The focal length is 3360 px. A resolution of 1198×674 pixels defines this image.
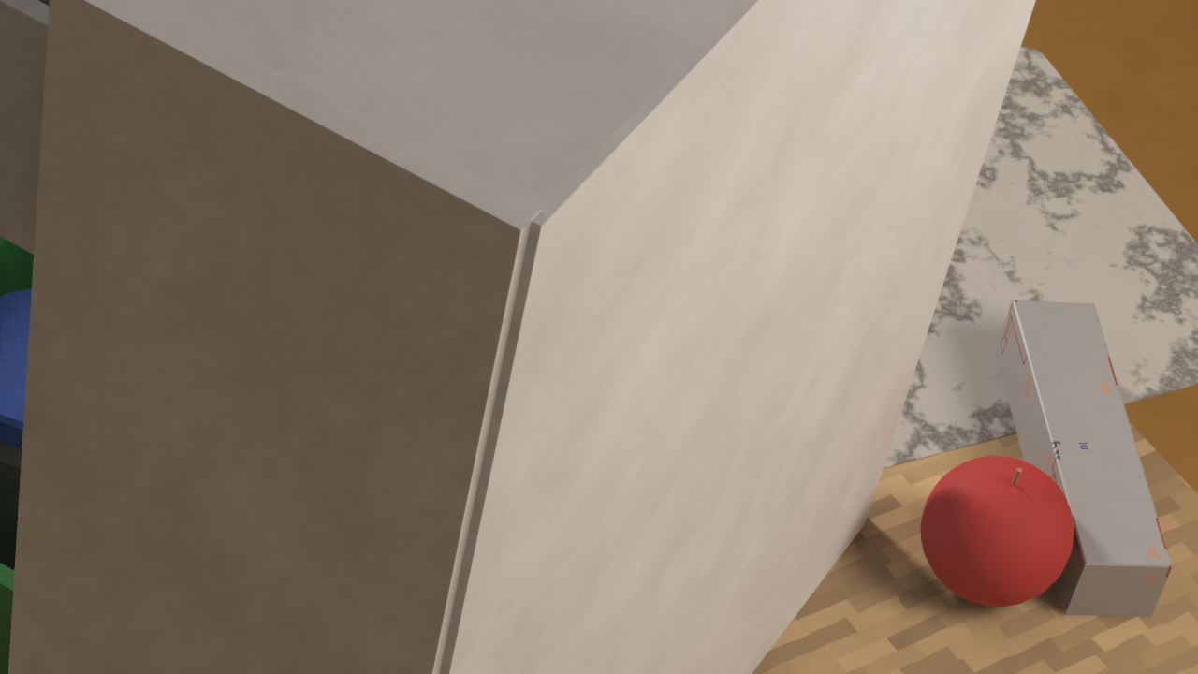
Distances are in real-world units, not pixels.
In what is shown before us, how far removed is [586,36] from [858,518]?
26.22 inches

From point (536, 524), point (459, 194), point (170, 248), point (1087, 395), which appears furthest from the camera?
point (1087, 395)

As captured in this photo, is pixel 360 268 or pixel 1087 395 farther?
pixel 1087 395

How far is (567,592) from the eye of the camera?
121.1cm

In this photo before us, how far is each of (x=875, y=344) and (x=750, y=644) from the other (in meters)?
0.17

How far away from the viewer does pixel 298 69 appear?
1007mm

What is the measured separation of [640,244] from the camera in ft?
3.54

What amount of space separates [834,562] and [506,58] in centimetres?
68.3

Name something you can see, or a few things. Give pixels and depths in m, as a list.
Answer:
- box (1085,455): 1.694 m

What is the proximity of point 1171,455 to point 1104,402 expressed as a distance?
3.285 feet

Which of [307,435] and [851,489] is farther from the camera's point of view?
[851,489]

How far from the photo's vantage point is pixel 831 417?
4.878 ft

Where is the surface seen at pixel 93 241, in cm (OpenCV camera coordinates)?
(-16.2, -3.0, 107.7)

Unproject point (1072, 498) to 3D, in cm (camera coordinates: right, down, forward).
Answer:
(23.5, 8.0, 167.1)

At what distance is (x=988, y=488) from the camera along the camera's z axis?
162.8 centimetres

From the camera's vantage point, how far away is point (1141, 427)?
8.924 feet

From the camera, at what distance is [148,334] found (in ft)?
3.57

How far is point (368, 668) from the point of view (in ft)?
3.71
